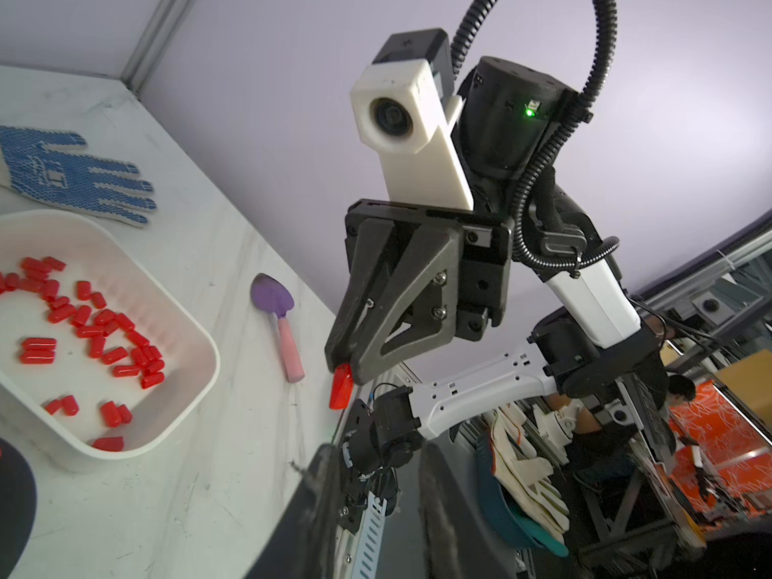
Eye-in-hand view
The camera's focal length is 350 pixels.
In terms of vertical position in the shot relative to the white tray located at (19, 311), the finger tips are further down.
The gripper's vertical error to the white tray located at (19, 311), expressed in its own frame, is 0.104 metres down.
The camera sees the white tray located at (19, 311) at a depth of 0.345 metres.
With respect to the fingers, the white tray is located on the left.
